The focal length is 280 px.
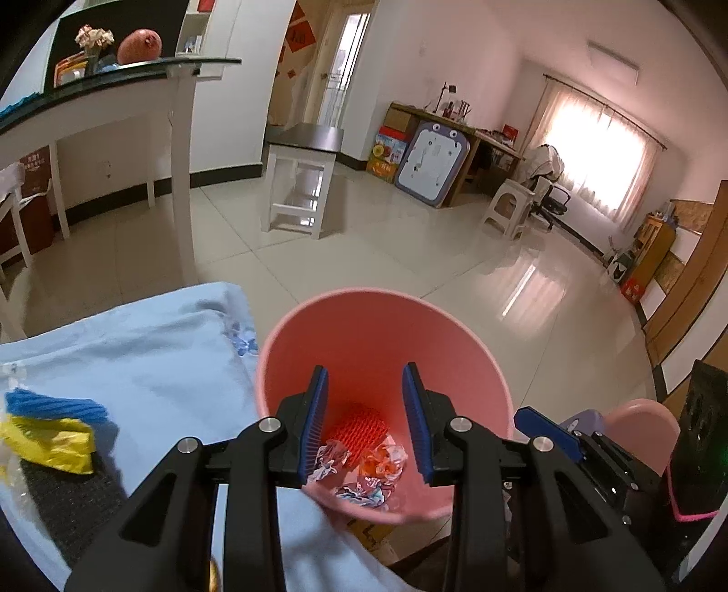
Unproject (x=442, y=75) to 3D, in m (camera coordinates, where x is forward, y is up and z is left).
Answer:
(2.270, 2.488, -0.867)

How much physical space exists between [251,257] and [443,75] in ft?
9.589

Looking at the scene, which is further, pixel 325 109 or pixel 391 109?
pixel 325 109

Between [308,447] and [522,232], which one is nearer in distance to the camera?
[308,447]

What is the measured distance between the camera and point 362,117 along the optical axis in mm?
2230

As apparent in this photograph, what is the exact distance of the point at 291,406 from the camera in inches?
3.60

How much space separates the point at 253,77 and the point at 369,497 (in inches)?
81.26

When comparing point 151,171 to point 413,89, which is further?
point 413,89

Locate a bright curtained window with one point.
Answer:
(600, 154)

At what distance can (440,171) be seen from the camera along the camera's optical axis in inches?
82.17

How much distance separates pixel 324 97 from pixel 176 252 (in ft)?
8.748

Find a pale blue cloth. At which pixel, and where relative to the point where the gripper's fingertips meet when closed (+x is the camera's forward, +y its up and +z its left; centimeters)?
(136, 364), offset (5.1, -2.2, 20.2)

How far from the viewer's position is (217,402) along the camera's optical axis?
0.185m

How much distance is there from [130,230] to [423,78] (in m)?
2.875

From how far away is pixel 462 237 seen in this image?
1897mm

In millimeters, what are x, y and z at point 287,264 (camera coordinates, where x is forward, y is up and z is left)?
(1148, 149, 325)

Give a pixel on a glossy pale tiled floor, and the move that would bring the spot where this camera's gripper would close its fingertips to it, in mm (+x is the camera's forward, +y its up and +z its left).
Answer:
[409,254], offset (1350, 278, -242)

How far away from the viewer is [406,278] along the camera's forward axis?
1302 millimetres

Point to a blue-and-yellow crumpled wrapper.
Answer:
(49, 428)

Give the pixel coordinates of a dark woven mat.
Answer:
(59, 506)

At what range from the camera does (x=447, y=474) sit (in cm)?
6.2

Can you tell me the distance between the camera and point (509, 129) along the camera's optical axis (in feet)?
12.100

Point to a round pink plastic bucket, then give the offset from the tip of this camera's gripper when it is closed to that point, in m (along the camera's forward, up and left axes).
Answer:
(364, 337), offset (0.178, -0.006, 0.000)
